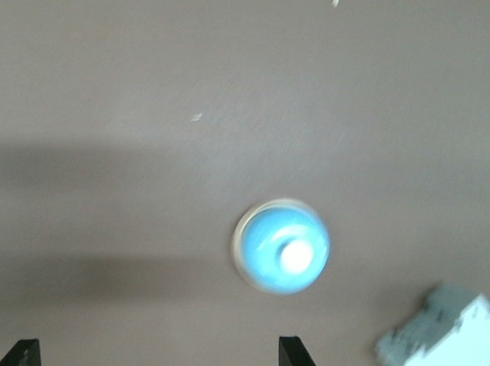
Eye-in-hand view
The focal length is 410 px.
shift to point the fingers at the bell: 0.07 m to the right; 0.02 m up.
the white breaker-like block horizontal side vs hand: Right.
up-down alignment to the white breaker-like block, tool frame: 0.06 m down.
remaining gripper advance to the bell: 0.09 m.
